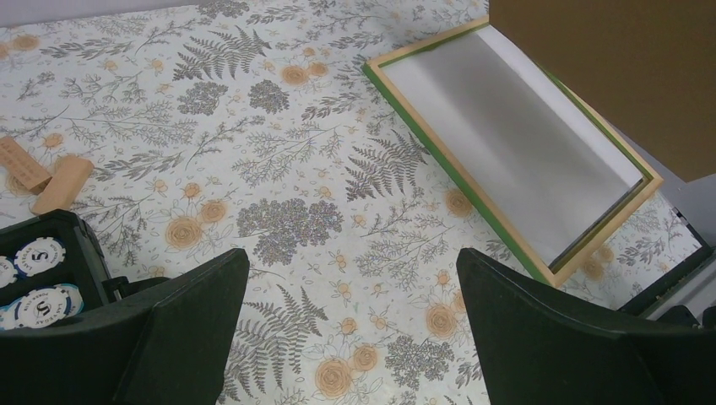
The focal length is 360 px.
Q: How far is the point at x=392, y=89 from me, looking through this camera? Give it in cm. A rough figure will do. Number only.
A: 57
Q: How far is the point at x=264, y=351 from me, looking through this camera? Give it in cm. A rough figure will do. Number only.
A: 39
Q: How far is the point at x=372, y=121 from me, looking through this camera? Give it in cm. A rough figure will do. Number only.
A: 55
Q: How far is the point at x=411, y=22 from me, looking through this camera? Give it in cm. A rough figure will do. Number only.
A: 67
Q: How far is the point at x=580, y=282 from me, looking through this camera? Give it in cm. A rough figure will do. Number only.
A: 52
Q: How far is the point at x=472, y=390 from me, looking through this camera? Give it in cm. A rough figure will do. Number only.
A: 42
